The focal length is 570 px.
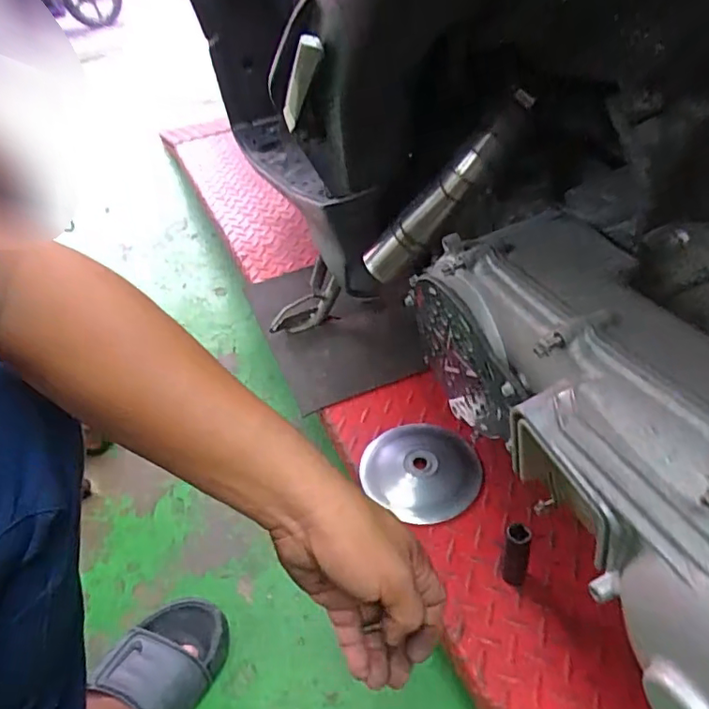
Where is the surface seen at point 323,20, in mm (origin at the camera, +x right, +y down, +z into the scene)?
(-21, -225, 380)

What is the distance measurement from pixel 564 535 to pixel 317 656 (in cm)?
31.5

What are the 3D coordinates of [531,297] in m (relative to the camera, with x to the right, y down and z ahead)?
(0.121, -0.039, 0.387)

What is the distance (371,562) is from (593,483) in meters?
0.135

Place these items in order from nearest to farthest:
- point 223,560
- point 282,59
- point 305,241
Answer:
point 282,59 < point 223,560 < point 305,241

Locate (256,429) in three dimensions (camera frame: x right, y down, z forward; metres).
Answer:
(-0.059, 0.046, 0.343)

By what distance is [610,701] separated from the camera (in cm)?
46.6

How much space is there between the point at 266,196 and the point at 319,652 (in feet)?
2.945

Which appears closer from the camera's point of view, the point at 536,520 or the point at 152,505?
the point at 536,520

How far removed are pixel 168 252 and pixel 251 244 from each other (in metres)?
0.437

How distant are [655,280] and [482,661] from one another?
0.353 metres

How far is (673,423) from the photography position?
28.4cm

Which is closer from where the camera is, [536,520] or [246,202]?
[536,520]

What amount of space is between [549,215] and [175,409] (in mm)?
335

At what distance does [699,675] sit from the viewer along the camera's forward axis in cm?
25.1

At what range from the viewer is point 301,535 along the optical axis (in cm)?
35.1

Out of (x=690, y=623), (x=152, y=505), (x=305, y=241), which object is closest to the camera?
(x=690, y=623)

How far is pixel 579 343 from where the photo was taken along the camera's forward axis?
33.7 cm

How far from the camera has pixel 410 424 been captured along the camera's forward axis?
27.45 inches

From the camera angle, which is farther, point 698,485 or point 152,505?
point 152,505

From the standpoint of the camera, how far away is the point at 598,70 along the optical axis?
1.431 feet

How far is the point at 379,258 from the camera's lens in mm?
560

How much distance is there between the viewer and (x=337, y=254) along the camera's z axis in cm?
65.0
